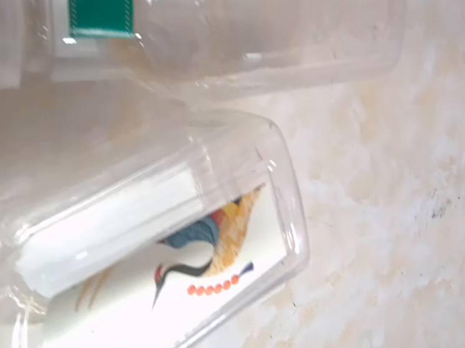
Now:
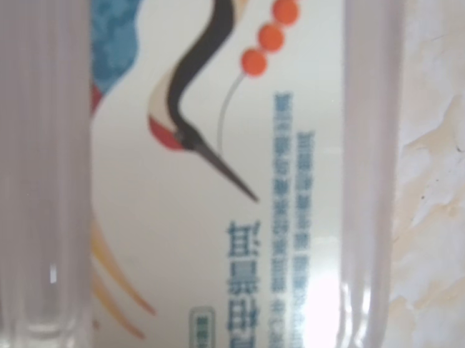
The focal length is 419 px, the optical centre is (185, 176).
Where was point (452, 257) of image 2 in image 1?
out of view
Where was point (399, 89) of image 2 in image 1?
hidden
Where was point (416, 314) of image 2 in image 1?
out of view
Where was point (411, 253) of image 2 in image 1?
out of view
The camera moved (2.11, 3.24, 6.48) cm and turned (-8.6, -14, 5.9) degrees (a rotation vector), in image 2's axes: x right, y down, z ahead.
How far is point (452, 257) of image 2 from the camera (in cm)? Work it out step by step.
Match in image 1: out of view, so can't triangulate
Depth: about 16.4 cm
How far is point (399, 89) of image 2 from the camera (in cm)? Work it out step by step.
Match in image 1: hidden, so can't triangulate
Depth: about 13.9 cm
